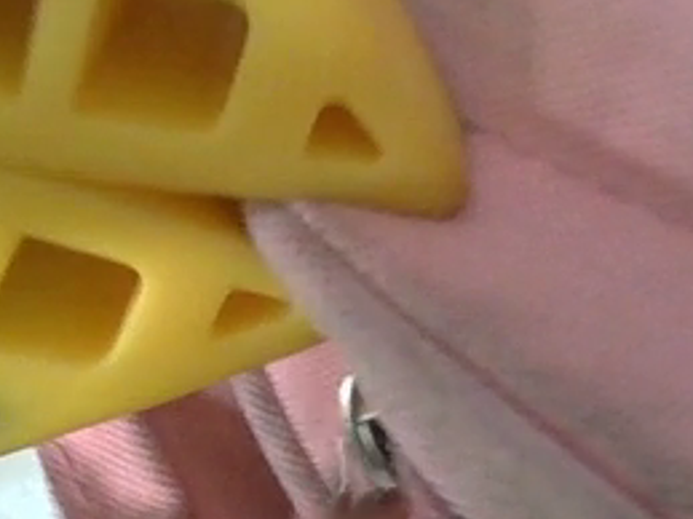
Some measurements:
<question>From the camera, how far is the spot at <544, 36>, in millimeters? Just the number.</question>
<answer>86</answer>
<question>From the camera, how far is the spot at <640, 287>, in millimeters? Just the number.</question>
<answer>77</answer>
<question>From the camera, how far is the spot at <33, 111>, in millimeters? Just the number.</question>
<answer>63</answer>
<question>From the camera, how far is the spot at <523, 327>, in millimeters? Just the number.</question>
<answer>72</answer>
